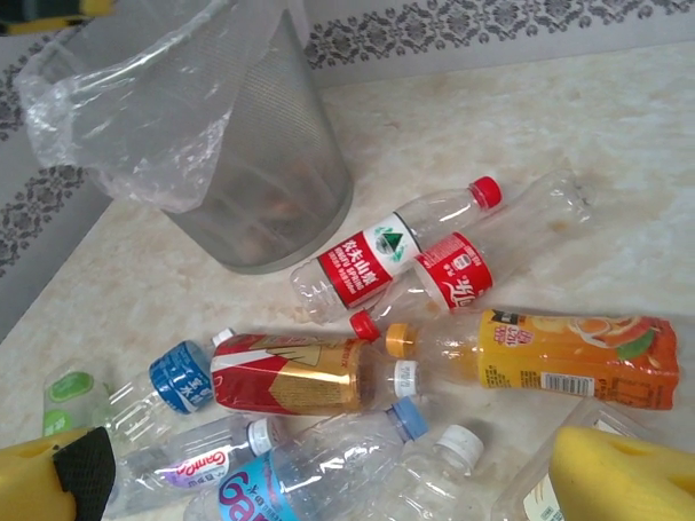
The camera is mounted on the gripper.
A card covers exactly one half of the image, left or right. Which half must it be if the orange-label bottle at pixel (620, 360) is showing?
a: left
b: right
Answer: a
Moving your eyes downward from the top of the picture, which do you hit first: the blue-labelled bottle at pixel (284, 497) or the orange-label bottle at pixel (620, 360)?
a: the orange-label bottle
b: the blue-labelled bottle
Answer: a
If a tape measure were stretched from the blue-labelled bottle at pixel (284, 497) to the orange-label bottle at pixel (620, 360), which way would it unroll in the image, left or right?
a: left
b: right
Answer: b
